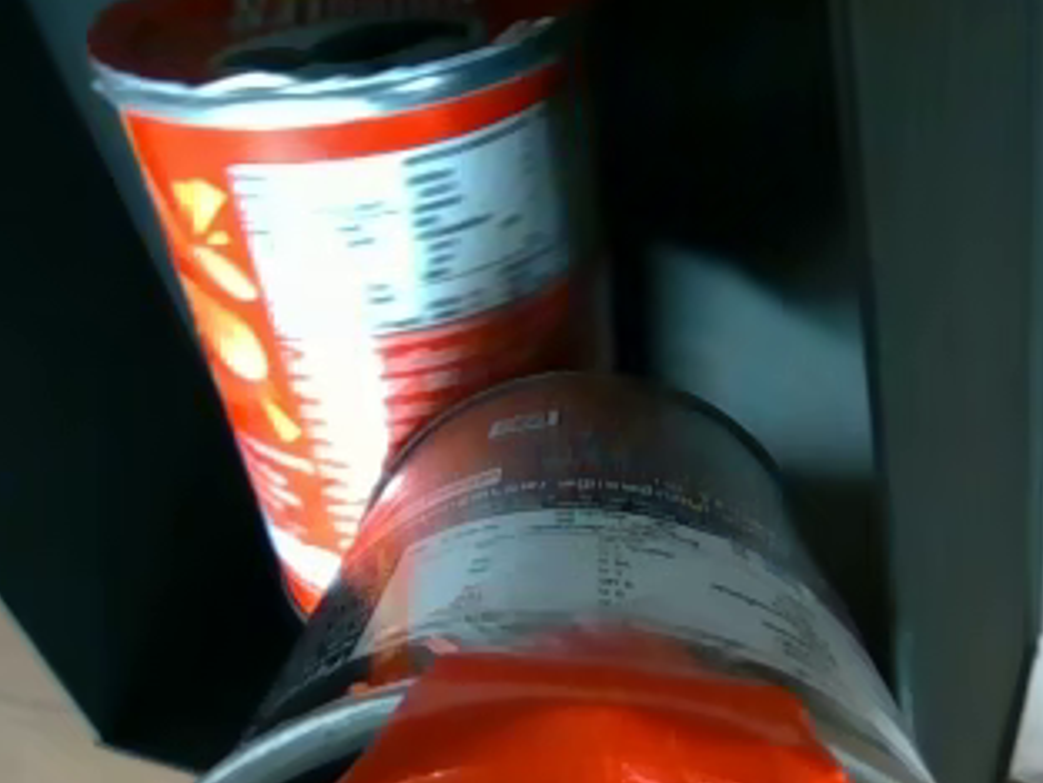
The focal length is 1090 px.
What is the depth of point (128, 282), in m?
0.245
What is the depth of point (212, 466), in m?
0.269
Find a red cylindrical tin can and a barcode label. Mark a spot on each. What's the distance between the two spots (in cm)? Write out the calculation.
Red cylindrical tin can: pixel (349, 158), depth ≈ 12.1 cm
Barcode label: pixel (409, 239), depth ≈ 12.9 cm
Difference across the image ≈ 0.9 cm
Depth difference = 12.9 - 12.1 = 0.8 cm
Straight-line distance = sqrt(difference across the image^2 + depth difference^2) = sqrt(0.9^2 + 0.8^2) = 1.2 cm
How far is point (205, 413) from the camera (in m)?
0.267
